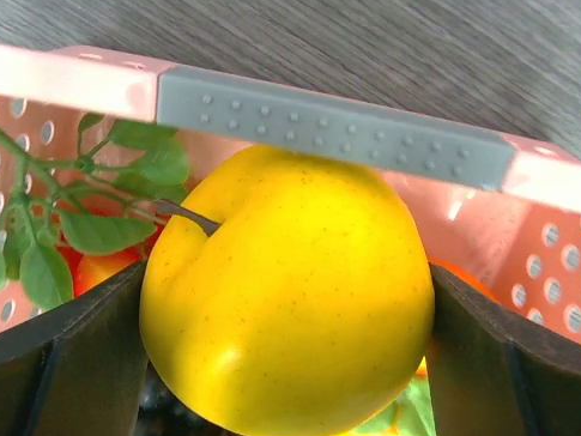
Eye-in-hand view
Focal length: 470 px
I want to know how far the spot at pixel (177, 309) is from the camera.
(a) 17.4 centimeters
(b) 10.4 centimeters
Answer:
(b) 10.4 centimeters
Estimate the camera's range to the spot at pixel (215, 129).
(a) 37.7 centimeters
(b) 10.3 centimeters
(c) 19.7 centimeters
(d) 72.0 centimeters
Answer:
(b) 10.3 centimeters
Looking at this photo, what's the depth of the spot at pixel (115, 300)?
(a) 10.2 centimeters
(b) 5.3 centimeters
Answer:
(a) 10.2 centimeters
